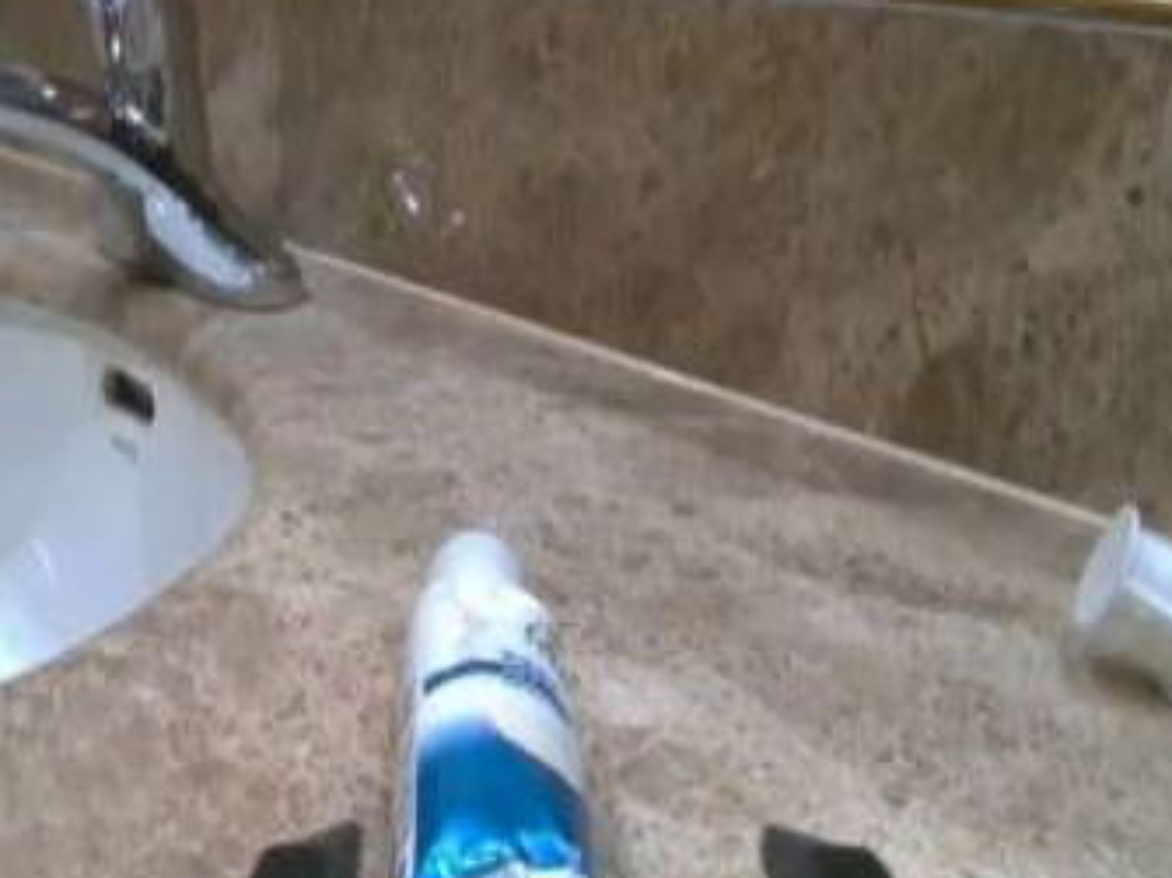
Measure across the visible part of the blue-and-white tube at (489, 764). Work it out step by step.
Actual span ≈ 3.3 cm
Opposite edges: (400, 764), (582, 764)
Span in pixels = 582 - 400 = 182 px
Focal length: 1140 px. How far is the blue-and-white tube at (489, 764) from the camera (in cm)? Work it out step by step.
Depth = focal length × actual span / span in pixels = 1140 × 3.3 / 182 = 20.7 cm
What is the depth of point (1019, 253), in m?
0.39
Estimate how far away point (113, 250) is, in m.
0.60
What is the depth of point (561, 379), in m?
0.47
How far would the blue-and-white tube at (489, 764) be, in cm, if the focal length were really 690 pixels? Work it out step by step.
Depth = focal length × actual span / span in pixels = 690 × 3.3 / 182 = 12.5 cm
